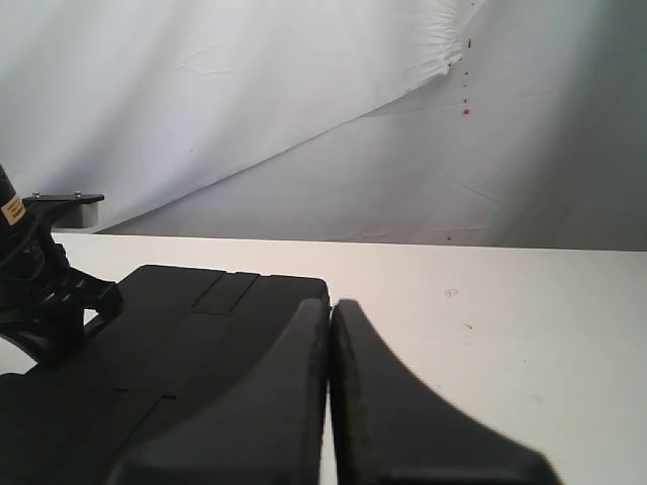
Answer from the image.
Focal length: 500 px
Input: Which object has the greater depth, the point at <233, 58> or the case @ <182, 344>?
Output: The point at <233, 58>, it's more distant.
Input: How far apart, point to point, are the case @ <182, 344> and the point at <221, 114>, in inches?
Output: It's about 23.0 in.
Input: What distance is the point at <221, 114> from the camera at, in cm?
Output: It's about 91.2 cm away.
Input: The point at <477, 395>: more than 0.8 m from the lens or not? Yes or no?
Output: No
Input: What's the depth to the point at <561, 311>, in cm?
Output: Roughly 53.8 cm from the viewpoint.
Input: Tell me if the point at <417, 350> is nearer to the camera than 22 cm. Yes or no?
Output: No
